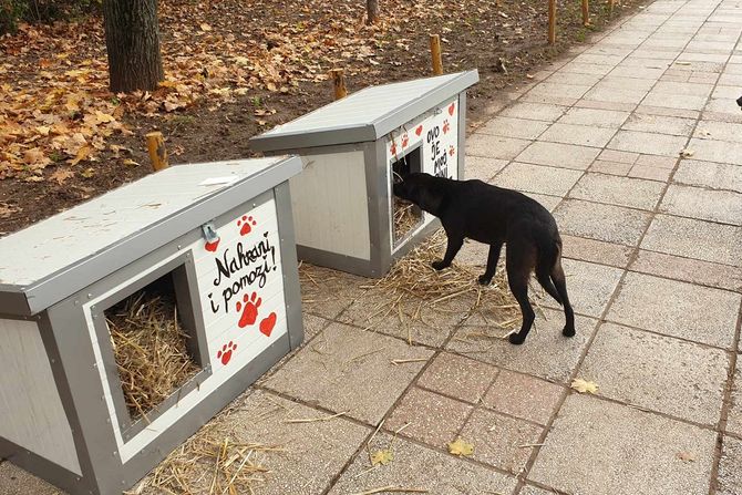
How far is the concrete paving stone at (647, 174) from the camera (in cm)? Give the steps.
Opposite edges: (630, 171), (669, 175)
Real size ~ 35.1 cm
Apparent size = sqrt((669 - 630)**2 + (175 - 171)**2) = 39 px
Focal length ~ 700 px
Distance from the camera = focal length * real size / apparent size = 700 * 35.1 / 39 = 630.0 cm
